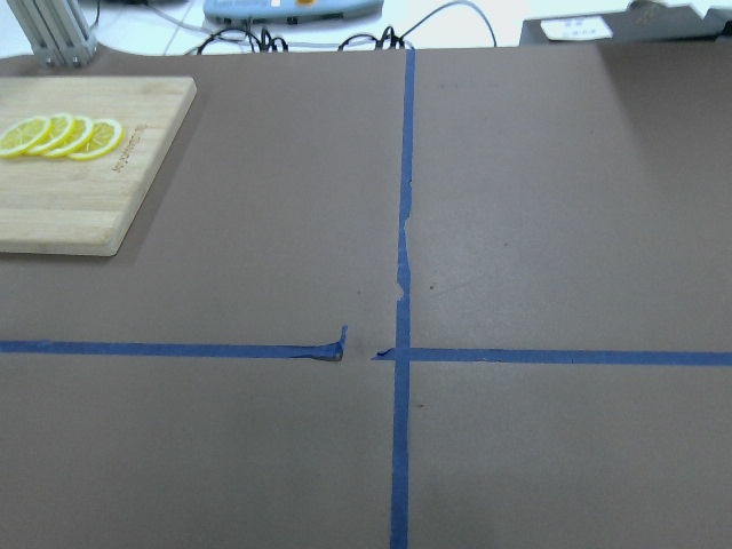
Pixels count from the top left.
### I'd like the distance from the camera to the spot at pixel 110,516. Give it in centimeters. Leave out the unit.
30.8

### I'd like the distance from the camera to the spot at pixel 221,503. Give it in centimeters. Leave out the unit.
31.0

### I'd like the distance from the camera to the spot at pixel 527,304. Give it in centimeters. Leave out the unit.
38.5

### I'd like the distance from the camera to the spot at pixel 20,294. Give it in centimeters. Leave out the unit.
41.7

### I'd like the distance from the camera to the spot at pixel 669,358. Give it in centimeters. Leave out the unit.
35.2

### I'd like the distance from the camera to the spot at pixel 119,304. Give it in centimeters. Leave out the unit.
40.5

